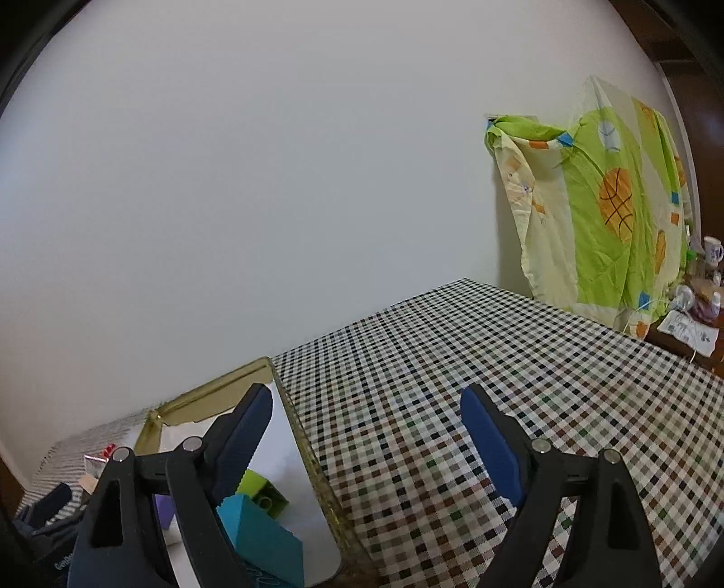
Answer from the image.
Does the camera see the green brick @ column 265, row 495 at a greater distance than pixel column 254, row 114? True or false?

False.

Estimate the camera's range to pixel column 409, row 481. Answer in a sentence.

It's roughly 0.167 metres from the lens.

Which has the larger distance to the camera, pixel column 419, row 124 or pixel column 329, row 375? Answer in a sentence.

Pixel column 419, row 124 is further away.

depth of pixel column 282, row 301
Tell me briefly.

Close to 0.415 metres.

